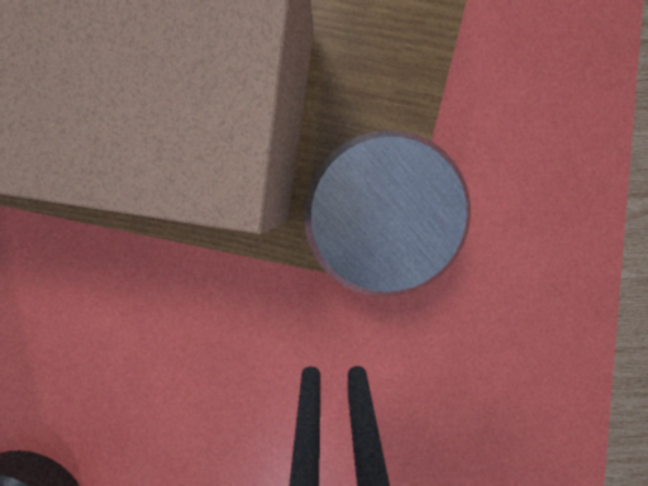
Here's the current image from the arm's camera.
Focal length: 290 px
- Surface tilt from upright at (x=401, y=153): 90 degrees
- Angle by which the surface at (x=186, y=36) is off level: 0 degrees
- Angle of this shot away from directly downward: 8 degrees
